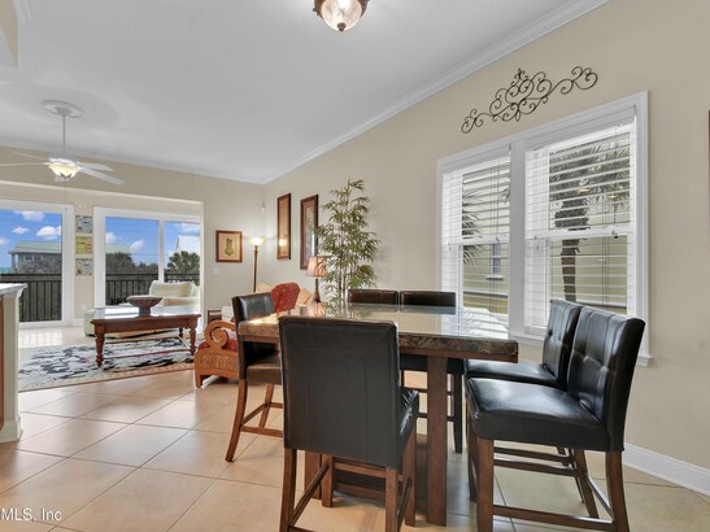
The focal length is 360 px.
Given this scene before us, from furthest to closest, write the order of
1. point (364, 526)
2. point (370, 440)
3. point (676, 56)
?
point (676, 56), point (364, 526), point (370, 440)

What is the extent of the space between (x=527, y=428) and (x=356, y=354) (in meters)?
0.71

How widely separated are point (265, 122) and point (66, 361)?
3639mm

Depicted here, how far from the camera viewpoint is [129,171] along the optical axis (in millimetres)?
5453

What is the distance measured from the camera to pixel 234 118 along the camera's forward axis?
13.3 ft

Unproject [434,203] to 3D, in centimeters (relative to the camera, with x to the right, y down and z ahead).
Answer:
(72, -58, 338)

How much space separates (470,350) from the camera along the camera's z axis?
1327 millimetres

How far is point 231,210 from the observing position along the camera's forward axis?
643 centimetres

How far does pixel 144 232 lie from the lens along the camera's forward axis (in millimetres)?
7061

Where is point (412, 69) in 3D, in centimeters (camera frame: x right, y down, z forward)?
(47, -166, 308)

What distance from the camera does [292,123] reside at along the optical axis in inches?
167

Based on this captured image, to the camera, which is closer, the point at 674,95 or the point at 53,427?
the point at 674,95

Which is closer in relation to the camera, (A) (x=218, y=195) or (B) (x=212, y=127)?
(B) (x=212, y=127)

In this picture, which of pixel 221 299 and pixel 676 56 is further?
pixel 221 299

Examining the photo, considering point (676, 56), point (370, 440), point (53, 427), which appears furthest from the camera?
point (53, 427)

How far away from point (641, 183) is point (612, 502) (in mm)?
1646

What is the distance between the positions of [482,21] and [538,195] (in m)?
1.24

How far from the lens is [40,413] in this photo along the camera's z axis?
2.67 metres

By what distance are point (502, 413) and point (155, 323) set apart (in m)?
4.05

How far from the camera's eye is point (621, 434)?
52.1 inches

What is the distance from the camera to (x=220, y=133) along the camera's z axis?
4457 millimetres

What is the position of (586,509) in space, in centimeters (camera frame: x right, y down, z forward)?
(108, 114, 179)

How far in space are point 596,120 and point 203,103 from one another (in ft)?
11.2
